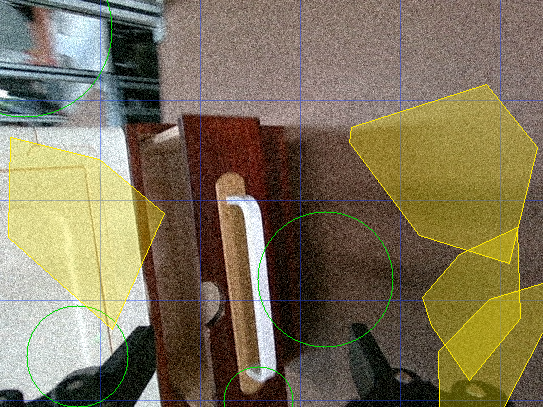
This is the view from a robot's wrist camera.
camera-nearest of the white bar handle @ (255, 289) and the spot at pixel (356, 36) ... The white bar handle @ (255, 289).
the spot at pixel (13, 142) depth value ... 11.2 in.
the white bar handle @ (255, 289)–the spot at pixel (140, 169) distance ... 7.1 in.
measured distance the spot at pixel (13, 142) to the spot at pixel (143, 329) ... 9.8 in.
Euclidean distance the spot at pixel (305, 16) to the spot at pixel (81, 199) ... 12.6 in.
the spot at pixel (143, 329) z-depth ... 5.4 in.
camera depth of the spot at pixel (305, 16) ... 15.2 in.
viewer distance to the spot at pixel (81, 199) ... 12.5 in.
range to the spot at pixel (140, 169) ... 13.6 in.
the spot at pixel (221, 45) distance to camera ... 21.4 in.
